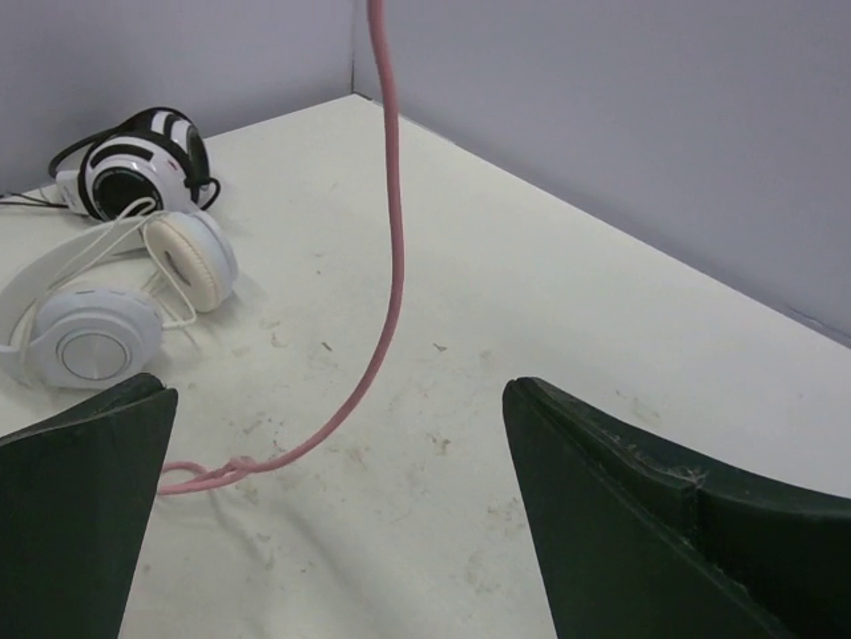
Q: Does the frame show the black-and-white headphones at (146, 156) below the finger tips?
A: no
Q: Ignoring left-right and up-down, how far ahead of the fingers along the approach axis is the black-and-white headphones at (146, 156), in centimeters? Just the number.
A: 35.9
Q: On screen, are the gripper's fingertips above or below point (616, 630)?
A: above
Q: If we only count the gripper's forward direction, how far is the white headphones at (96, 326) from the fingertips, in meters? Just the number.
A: 0.164
